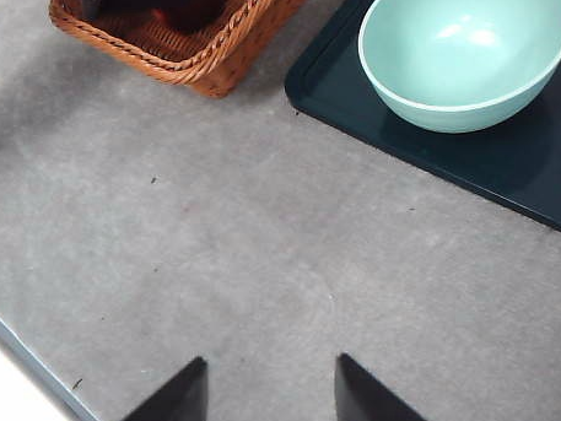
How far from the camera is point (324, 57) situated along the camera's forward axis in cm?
43.5

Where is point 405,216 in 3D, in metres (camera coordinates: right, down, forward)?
(0.080, 0.004, 0.356)

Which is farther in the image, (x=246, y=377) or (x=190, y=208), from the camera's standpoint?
(x=190, y=208)

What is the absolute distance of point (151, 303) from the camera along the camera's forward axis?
378mm

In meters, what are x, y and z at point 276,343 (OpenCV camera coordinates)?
(-0.002, 0.082, 0.339)

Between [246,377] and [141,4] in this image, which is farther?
[141,4]

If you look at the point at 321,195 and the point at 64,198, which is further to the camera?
the point at 64,198

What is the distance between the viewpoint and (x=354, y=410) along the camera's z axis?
0.321ft

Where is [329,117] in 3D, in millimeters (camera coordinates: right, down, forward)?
(35, -67, 403)

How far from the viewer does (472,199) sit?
1.145 feet

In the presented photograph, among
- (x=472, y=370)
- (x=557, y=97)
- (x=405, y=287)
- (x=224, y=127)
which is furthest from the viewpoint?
(x=224, y=127)

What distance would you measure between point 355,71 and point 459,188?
12.5 centimetres

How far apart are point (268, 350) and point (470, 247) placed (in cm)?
13.8

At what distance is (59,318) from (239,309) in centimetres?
14.0

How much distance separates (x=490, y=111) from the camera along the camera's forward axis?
315 millimetres

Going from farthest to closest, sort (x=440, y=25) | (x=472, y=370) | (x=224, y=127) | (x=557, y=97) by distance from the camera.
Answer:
(x=224, y=127) → (x=440, y=25) → (x=557, y=97) → (x=472, y=370)

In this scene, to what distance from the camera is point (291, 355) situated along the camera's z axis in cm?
33.3

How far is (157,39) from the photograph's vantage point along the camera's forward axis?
1.619ft

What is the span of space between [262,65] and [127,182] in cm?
14.3

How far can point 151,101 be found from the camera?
47.1cm

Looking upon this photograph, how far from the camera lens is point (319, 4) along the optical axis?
46.6 centimetres

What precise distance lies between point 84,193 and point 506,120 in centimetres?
31.7

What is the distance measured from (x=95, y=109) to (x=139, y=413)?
434 mm
